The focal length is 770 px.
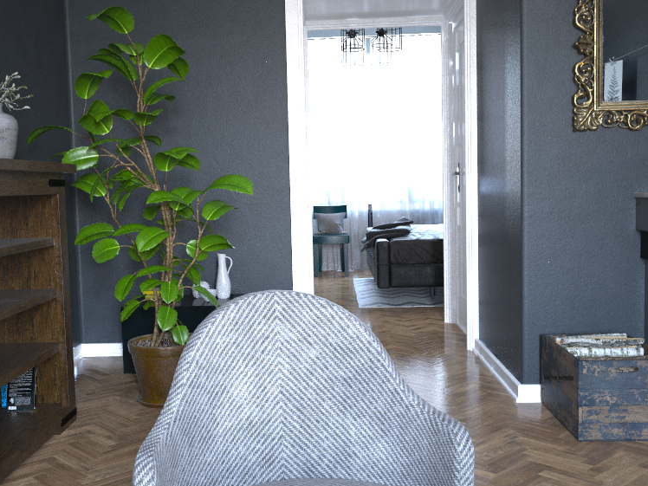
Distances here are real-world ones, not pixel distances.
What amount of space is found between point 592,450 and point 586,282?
91 cm

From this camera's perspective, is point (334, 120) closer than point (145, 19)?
No

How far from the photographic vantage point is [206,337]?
1594 mm

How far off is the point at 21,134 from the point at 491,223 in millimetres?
2581

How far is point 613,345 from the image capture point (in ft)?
10.9

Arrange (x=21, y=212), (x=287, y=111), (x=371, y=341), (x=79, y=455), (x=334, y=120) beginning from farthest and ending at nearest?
(x=334, y=120), (x=287, y=111), (x=21, y=212), (x=79, y=455), (x=371, y=341)

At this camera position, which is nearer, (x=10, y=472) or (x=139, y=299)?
(x=10, y=472)

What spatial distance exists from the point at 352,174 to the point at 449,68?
3.72 meters

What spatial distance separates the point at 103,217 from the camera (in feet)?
15.7

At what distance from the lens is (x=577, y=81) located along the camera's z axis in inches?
139

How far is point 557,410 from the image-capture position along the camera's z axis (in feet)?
11.1

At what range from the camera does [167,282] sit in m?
3.64

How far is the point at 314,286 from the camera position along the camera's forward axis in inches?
314

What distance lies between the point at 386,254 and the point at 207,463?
5008 millimetres

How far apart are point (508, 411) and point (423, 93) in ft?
20.4

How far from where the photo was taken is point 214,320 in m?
1.62

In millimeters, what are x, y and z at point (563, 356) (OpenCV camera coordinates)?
(1002, 476, 3266)

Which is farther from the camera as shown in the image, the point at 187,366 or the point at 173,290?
the point at 173,290

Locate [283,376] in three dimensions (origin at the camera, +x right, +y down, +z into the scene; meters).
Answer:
(-0.09, 0.29, 1.68)

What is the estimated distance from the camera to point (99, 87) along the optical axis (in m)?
4.72

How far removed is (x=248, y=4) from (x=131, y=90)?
2.92 ft

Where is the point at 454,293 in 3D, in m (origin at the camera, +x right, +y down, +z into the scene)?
(0.96, 0.37, 5.69)

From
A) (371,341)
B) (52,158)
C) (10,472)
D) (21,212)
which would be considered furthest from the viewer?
(52,158)
